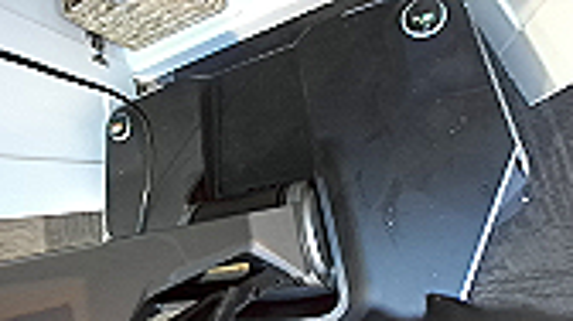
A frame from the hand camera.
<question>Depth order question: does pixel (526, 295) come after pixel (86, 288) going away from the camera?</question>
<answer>yep</answer>
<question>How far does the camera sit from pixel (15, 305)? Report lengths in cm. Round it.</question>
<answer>10</answer>
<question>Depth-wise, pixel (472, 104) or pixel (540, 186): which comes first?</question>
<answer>pixel (472, 104)</answer>
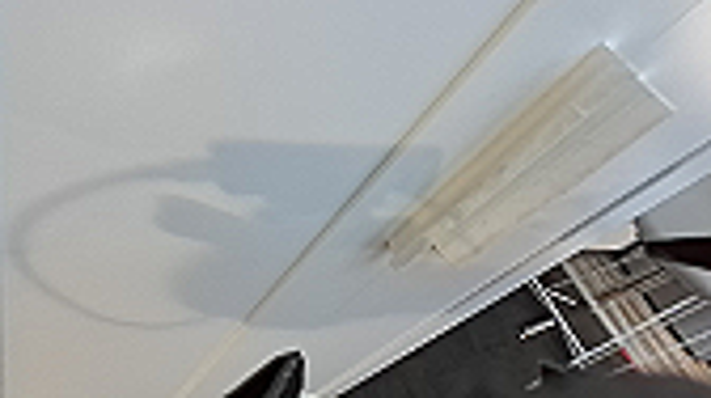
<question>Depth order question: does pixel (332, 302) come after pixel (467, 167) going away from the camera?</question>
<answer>yep</answer>
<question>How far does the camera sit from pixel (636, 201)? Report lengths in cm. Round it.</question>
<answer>49</answer>
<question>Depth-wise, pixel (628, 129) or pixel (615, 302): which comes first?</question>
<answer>pixel (628, 129)</answer>
